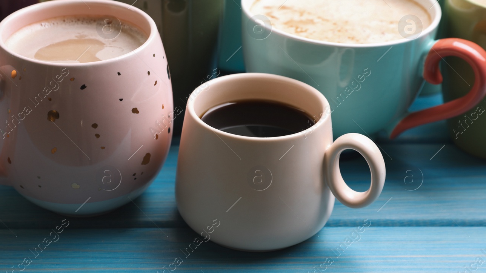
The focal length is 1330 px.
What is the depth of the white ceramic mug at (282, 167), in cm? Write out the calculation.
Edges: (176, 164), (384, 164)
Actual size ≈ 11.6 cm
Size in the image = 384 − 176 = 208 px
Distance = focal length × actual size ÷ size in the image = 1330 × 11.6 ÷ 208 = 74.2 cm
